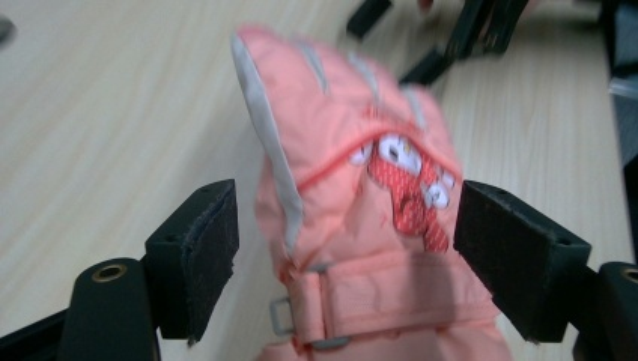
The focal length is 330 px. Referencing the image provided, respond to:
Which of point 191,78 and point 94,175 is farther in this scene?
point 191,78

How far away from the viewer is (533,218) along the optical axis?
0.073 m

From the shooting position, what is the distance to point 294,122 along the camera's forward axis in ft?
0.343

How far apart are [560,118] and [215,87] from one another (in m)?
0.272

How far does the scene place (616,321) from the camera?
54 millimetres

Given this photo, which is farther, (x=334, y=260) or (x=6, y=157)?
(x=6, y=157)

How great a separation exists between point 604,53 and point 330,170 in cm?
32.9

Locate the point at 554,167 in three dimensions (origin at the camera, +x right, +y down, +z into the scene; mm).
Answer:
(169, -9, 232)

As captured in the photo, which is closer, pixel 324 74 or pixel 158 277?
pixel 158 277

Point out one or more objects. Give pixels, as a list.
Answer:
- glove (361, 197)

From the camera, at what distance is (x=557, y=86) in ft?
0.881

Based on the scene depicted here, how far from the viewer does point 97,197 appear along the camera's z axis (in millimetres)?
212

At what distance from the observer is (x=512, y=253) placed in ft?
0.251

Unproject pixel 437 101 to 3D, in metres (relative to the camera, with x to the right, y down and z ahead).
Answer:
(0.093, -0.063, 0.258)

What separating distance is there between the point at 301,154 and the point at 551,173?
0.214 meters

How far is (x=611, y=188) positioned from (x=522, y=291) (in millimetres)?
221

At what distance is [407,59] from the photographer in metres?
0.280

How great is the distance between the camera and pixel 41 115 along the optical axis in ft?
0.790
